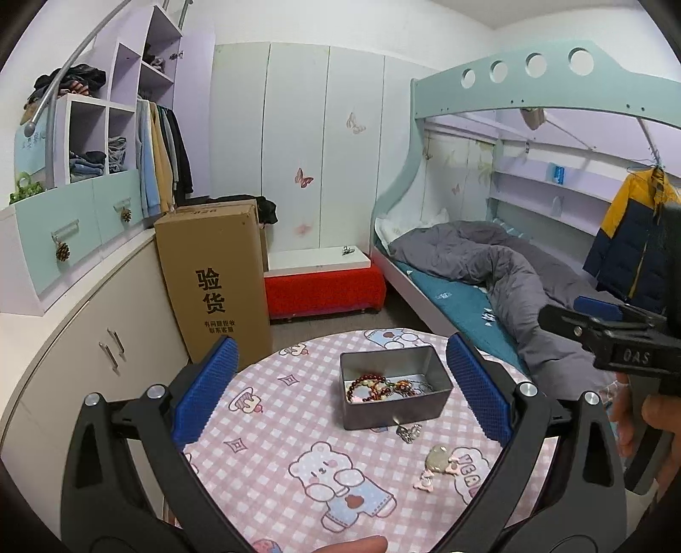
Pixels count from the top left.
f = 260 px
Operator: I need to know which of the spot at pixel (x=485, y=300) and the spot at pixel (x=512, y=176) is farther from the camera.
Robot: the spot at pixel (x=512, y=176)
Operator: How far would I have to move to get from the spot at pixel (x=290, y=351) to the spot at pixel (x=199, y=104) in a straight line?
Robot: around 60.9 inches
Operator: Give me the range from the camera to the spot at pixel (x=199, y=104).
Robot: around 47.3 inches
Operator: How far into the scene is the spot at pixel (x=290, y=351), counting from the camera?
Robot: around 17.7 inches
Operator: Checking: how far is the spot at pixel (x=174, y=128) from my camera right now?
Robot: around 42.7 inches
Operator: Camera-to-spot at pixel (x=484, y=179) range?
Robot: around 78.4 inches
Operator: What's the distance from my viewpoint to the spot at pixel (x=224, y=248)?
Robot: around 38.9 inches
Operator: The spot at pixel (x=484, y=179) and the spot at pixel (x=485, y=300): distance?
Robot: around 53.2 inches
